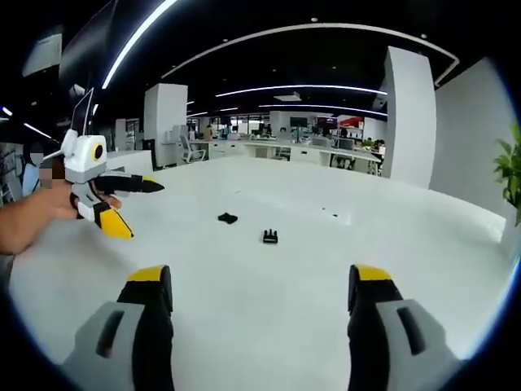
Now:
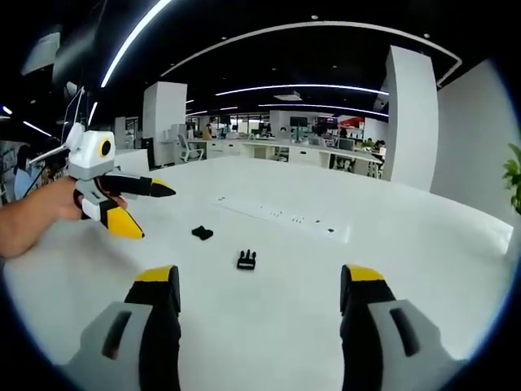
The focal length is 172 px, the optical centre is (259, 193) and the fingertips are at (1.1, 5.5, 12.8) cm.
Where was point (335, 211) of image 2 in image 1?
[338, 206]
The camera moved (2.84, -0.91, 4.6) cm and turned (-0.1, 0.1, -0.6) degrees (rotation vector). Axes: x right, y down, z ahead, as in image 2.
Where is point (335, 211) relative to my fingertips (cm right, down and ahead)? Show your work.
Match in image 1: (338, 206)
Lens distortion: small
With the camera's turn undone = (338, 206) rotated by (0.1, -0.1, 0.6) degrees = (337, 207)
Parallax in y = 207 - 211 = -4 px, too small to triangulate
Depth by eye ≈ 33.1 cm
Right of the camera ≈ 15.9 cm
Down from the camera ≈ 3.6 cm
From the fingertips = (right, down, depth) - fingertips = (15.9, 3.6, 33.1) - (1.1, 5.5, 12.8) = (14.8, -1.9, 20.3) cm
Between the fingers? no
